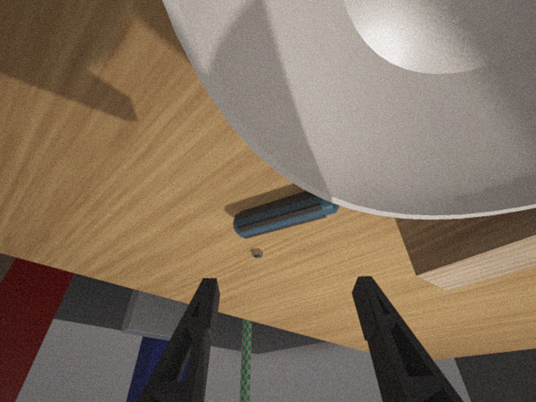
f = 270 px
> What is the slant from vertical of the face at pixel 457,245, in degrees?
0
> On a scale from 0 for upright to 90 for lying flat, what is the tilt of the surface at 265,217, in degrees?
23
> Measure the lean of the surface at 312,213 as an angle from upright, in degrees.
81
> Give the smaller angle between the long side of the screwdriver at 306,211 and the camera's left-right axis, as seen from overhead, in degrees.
26
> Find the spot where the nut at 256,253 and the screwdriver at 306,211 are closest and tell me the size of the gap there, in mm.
48
